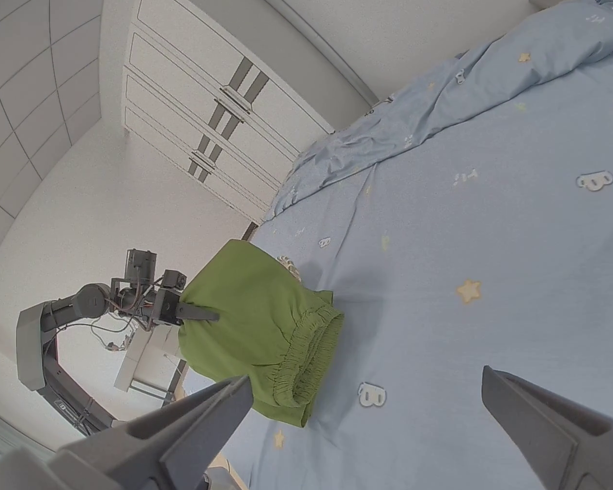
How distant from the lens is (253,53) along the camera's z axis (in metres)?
1.147

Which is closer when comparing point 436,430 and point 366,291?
point 436,430

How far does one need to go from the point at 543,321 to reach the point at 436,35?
5.308ft

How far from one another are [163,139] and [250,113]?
109.7cm

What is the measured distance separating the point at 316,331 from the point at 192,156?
7.412 ft

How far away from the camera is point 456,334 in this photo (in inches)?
10.32

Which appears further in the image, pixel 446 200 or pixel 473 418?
pixel 446 200

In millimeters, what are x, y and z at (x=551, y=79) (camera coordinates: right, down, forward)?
(507, -381, 320)

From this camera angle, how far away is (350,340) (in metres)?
0.409

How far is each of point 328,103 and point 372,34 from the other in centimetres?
53.0

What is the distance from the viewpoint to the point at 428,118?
579 millimetres

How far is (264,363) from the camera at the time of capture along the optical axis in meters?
0.358

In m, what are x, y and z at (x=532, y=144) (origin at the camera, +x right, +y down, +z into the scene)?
(0.377, -0.183, 0.304)

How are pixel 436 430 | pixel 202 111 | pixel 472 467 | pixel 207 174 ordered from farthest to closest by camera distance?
pixel 207 174
pixel 202 111
pixel 436 430
pixel 472 467

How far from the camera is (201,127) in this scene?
1.785 m

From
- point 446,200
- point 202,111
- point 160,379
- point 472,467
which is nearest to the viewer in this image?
point 472,467

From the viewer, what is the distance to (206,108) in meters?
1.601

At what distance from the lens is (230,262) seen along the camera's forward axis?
1.365ft

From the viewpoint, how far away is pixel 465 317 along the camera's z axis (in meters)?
0.266

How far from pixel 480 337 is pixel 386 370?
0.140 metres

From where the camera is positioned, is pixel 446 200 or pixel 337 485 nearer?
pixel 337 485

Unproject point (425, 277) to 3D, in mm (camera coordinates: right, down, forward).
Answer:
(182, 51, 354)

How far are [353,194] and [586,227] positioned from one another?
60.2 cm
